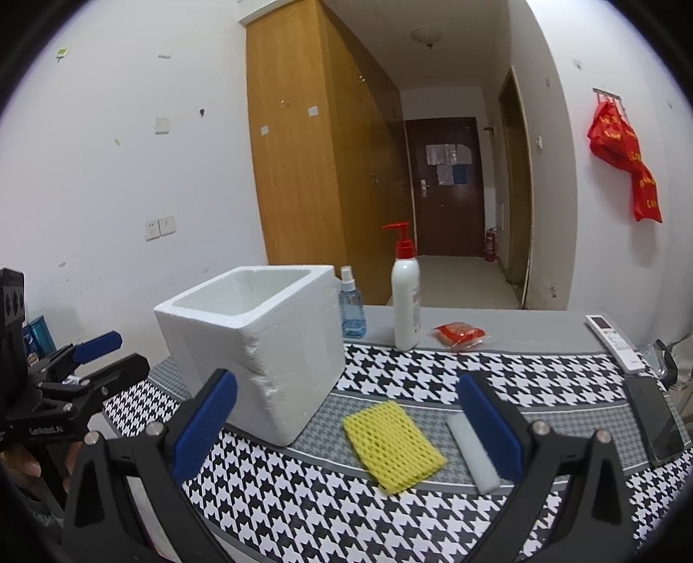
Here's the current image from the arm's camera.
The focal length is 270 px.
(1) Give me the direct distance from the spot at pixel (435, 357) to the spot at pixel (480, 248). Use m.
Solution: 3.659 m
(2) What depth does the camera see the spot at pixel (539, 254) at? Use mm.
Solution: 1494 mm
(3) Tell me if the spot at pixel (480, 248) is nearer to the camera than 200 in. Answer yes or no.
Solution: yes
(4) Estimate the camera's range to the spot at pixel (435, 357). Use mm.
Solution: 391 mm
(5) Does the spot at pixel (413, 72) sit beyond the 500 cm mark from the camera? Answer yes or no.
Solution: no
